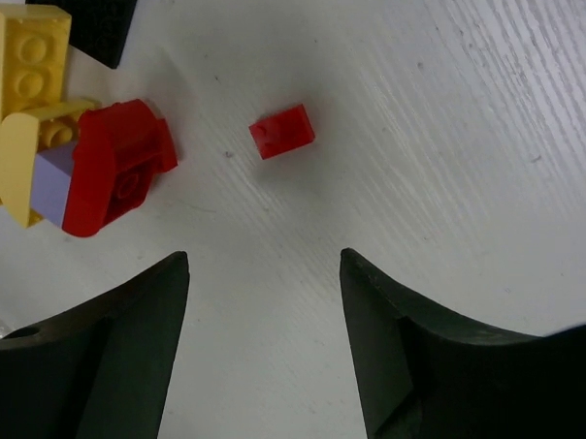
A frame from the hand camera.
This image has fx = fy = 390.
The yellow brick at pixel <26, 36> lies ahead of the gripper tips, along the gripper axis, by 6.8 cm.
The off-center distance of the pale purple brick at pixel <54, 162> from the gripper centerline is 8.9 cm to the left.
Along where the gripper points, the separation between its tips and the pale purple brick at pixel <54, 162> is 3.8 cm.
The lateral move that lines the hand up with the yellow brick at pixel <26, 36> is 9.4 cm to the left.
